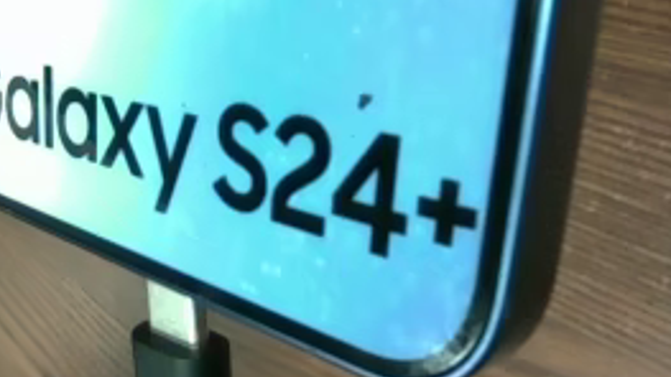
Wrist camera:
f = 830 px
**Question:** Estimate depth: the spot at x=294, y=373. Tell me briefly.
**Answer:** Somewhere near 391 millimeters.

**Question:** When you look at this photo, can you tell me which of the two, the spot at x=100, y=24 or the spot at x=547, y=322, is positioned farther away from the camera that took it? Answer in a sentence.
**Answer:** The spot at x=547, y=322 is the more distant one.

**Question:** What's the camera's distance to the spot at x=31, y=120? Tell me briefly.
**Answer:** 86 millimeters or so.

